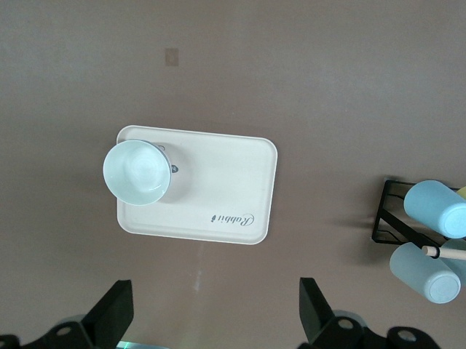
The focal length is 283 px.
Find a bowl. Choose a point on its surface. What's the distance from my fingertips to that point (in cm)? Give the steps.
Where the fingertips would meet: pixel (217, 283), depth ≈ 16.4 cm
Bowl: pixel (139, 173), depth ≈ 53.7 cm
Ahead = object depth − fingertip depth = 53.7 − 16.4 = 37.3 cm
Right of the fingertips ≈ -17.2 cm
Down from the fingertips ≈ -7.0 cm
Straight-line distance = √(ahead² + right² + down²) = √(37.3² + (-17.2)² + (-7.0)²) = 41.7 cm
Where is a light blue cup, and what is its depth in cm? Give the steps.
Position in the image: (436, 210)
Edges: (428, 228), (450, 189)
Size in pixels = √((450 − 428)² + (228 − 189)²) = 45 px
Physical size ≈ 6.9 cm
Distance = focal length × physical size ÷ size in pixels = 283 × 6.9 ÷ 45 = 43.4 cm
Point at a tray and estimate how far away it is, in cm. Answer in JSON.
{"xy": [226, 186], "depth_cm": 55.8}
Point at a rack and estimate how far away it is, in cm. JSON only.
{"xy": [381, 217], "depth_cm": 54.8}
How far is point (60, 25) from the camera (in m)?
0.49
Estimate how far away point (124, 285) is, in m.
0.14
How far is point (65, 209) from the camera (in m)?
0.58
